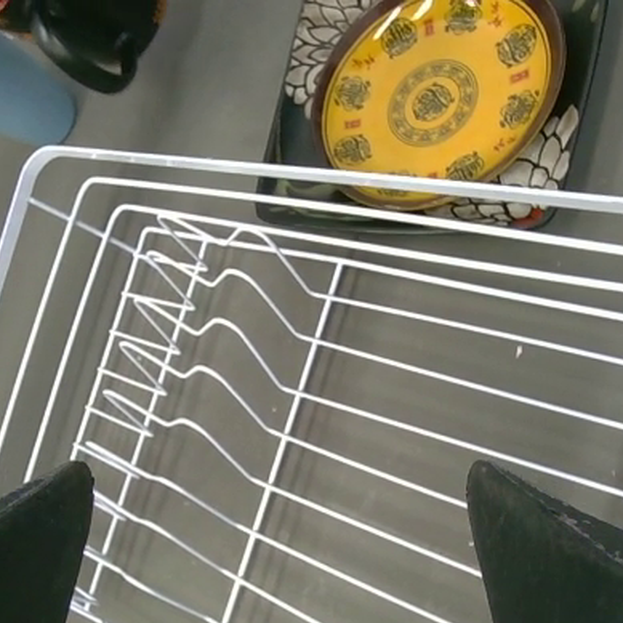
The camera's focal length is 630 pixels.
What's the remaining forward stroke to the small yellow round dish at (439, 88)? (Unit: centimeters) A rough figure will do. 30cm
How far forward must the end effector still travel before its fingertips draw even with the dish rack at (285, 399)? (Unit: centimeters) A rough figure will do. 18cm
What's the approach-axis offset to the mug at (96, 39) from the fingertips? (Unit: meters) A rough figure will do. 0.35m
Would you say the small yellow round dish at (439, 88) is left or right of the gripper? Right
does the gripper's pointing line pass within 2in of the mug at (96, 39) No
